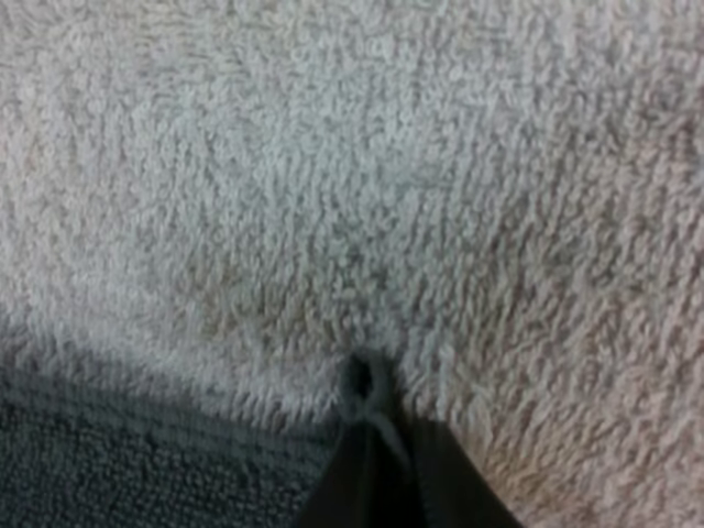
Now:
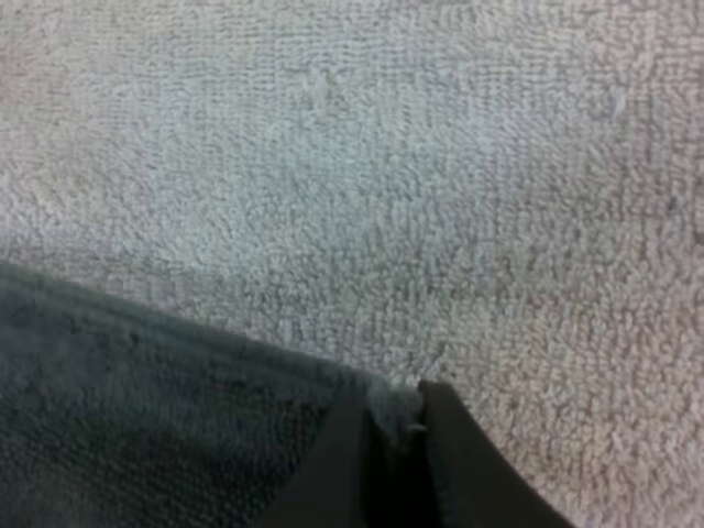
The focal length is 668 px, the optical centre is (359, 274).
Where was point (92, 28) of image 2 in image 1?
out of view
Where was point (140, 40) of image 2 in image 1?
out of view
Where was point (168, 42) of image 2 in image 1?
out of view
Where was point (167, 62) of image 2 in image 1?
out of view
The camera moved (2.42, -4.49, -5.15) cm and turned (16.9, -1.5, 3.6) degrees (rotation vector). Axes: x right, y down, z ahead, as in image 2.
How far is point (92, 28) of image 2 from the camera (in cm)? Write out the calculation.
In image 1: out of view, so can't triangulate
Depth ≈ 16.8 cm
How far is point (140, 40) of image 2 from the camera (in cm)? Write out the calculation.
In image 1: out of view, so can't triangulate
Depth ≈ 16.4 cm
